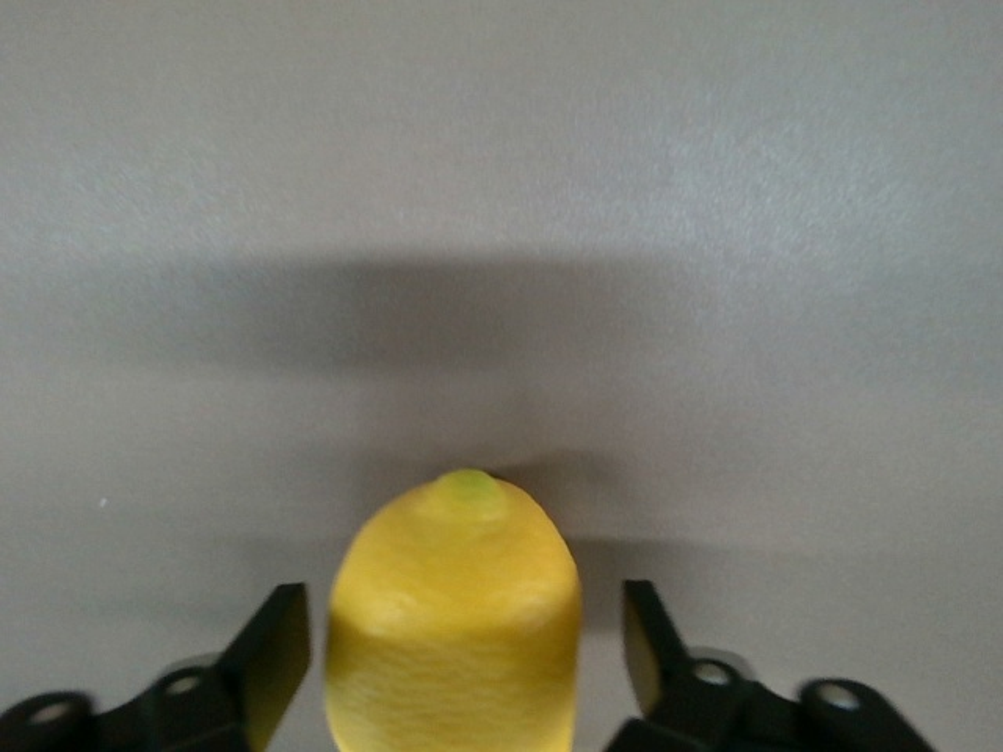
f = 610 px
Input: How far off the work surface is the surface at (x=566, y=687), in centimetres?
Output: 3.9 cm
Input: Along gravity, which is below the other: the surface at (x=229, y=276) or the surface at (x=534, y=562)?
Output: the surface at (x=229, y=276)
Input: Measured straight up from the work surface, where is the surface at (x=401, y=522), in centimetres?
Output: 3.0 cm
